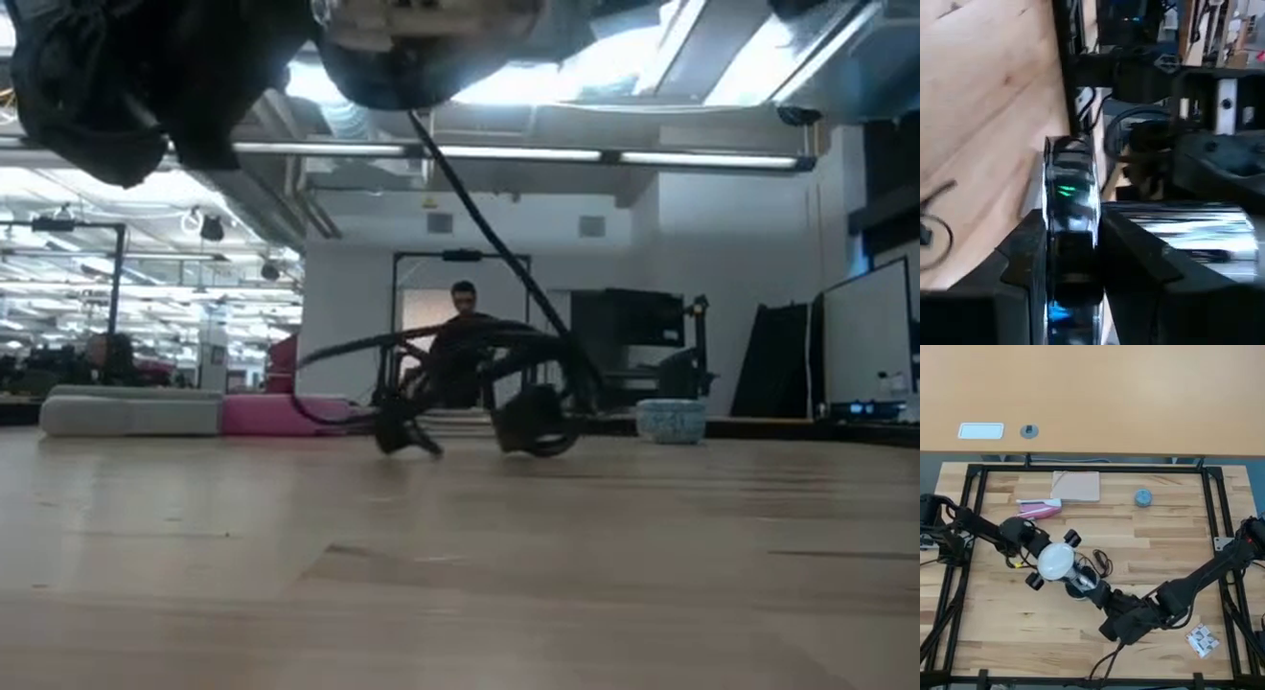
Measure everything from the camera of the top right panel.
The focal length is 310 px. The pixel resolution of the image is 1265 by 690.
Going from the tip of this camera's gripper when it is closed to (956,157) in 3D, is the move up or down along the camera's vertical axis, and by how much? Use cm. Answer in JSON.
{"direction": "up", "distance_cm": 3.5}

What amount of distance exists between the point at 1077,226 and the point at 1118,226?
0.01 meters

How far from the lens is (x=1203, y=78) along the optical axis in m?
0.21

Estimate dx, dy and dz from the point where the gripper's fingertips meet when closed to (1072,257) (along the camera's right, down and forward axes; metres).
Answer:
(0.004, 0.006, -0.018)

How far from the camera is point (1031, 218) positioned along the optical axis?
0.09 metres

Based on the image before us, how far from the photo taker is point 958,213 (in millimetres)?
345

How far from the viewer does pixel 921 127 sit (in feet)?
0.89

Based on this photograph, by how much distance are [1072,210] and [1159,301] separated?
0.04m

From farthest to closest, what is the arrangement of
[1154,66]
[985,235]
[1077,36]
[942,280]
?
[1077,36] → [1154,66] → [985,235] → [942,280]

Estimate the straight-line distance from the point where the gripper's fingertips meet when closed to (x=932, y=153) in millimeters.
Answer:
238

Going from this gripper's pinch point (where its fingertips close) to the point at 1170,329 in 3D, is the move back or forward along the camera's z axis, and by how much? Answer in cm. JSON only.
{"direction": "back", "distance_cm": 4.9}

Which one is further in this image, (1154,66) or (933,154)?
(1154,66)

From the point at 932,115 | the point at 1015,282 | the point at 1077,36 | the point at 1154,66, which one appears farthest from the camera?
the point at 1077,36

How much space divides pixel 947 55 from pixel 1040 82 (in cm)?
20.8

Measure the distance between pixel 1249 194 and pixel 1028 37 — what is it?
36.4cm

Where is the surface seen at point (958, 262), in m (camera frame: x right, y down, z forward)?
(-0.165, 0.111, 0.361)

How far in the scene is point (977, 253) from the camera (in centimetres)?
39.7

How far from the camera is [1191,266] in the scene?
70 mm

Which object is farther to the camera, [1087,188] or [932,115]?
[932,115]

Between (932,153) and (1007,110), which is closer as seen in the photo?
(932,153)

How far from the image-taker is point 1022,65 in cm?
42.6

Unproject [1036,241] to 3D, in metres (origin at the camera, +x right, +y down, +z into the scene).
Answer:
(-0.014, 0.017, 0.077)

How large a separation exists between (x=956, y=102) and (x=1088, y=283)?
28.1 centimetres

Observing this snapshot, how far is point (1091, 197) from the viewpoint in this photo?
97 mm

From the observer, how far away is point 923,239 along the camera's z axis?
0.30 m

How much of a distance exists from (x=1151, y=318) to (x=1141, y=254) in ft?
0.04

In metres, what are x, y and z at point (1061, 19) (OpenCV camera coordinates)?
(-0.050, -0.243, 0.492)
